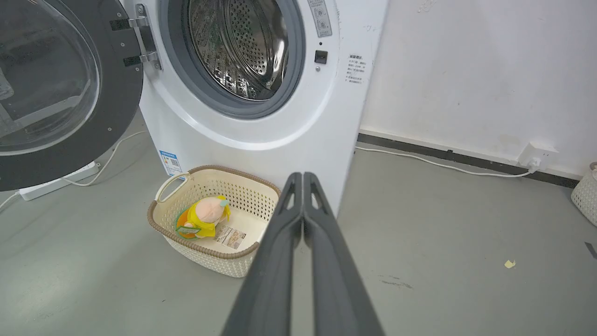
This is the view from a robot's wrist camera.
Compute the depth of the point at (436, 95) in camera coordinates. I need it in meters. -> approximately 0.867 meters
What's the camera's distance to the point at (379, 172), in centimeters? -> approximately 93.3 centimeters
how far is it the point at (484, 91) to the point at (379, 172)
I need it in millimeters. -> approximately 467 millimeters
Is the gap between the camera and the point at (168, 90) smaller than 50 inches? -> yes
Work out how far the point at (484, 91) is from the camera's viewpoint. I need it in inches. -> approximately 31.7 inches
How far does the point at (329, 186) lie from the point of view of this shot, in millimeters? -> approximately 581 millimeters
